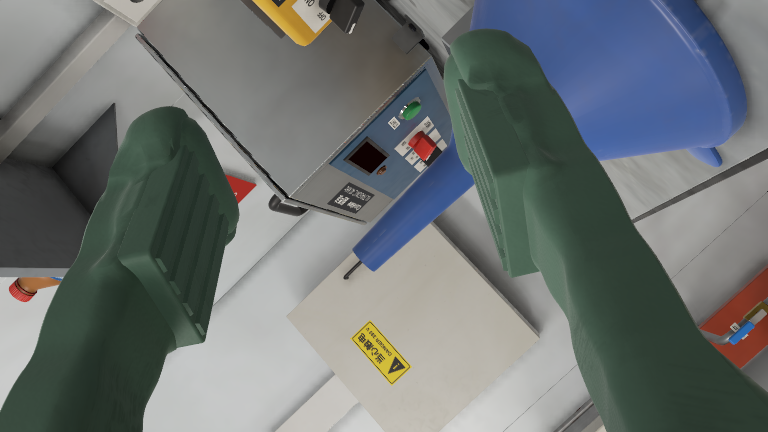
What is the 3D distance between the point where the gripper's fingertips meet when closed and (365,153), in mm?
573

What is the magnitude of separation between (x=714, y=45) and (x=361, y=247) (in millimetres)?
131

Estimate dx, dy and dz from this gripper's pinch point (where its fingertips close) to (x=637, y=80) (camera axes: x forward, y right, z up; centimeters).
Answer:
(6.8, 8.5, 2.5)

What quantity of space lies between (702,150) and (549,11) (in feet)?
0.340

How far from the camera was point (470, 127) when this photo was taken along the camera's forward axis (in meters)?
0.111

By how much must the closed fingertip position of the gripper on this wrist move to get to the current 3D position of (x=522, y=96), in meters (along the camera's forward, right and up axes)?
(-0.023, 0.032, 0.004)

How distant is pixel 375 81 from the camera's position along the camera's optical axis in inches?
25.57

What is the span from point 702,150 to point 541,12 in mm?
104

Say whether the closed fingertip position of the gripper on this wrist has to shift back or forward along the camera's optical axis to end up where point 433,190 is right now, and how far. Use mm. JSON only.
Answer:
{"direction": "forward", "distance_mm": 109}

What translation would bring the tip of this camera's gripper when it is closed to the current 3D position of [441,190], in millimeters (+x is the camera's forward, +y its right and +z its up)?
(108, 30, -6)

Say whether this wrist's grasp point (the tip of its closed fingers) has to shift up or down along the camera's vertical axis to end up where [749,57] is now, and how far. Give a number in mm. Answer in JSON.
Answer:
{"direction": "up", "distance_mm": 28}

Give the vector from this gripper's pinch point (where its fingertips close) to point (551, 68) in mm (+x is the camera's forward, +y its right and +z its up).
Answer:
(76, 61, 30)

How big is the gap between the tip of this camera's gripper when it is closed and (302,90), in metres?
0.545

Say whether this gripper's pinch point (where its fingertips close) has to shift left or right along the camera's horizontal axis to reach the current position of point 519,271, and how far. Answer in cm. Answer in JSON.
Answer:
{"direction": "right", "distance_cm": 3.1}

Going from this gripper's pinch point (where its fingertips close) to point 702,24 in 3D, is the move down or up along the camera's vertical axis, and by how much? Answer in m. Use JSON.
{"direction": "up", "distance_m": 0.038}

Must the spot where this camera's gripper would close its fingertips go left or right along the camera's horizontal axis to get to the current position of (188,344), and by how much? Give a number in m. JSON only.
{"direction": "left", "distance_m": 0.023}

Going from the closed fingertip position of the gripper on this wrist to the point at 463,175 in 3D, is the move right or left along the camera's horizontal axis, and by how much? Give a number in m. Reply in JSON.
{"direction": "right", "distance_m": 0.038}

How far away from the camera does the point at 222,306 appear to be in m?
2.480

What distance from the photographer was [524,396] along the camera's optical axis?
7.327ft

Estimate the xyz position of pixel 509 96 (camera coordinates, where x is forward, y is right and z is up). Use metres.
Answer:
(0.111, 0.021, 0.020)
